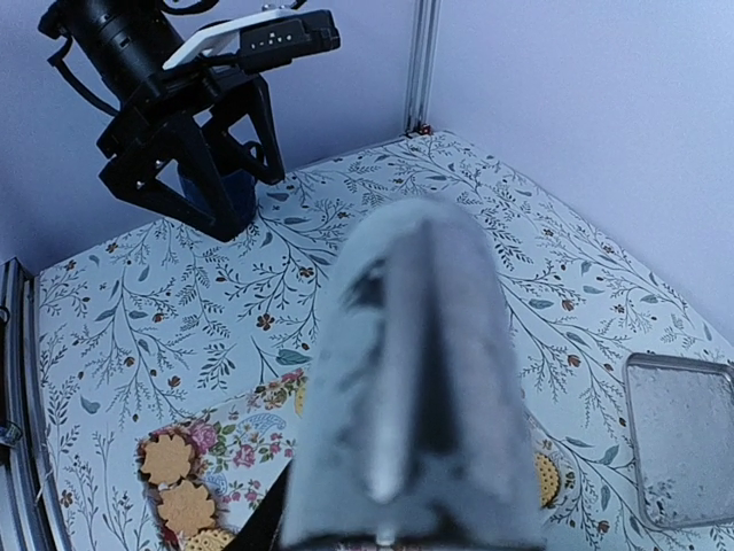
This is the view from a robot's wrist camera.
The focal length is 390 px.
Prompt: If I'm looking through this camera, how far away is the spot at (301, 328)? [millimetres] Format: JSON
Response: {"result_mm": 363}

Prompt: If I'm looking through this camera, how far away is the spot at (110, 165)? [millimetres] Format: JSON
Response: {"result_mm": 178}

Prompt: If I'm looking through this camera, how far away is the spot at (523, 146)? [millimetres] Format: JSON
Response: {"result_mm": 565}

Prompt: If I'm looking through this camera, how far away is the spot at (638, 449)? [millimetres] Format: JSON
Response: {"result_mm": 271}

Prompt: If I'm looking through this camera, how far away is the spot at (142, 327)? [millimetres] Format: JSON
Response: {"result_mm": 349}

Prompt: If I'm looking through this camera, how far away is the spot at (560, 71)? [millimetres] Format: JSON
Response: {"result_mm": 453}

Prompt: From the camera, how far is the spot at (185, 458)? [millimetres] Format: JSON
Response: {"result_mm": 250}

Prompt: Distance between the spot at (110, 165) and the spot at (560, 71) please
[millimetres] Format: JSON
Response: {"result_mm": 543}

